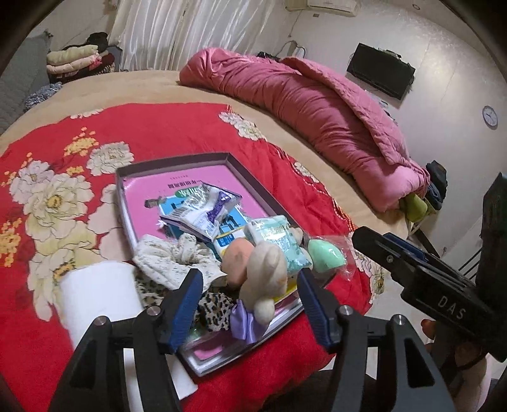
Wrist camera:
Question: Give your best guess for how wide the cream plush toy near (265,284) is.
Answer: 36 millimetres

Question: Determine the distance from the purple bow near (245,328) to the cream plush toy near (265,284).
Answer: 43 millimetres

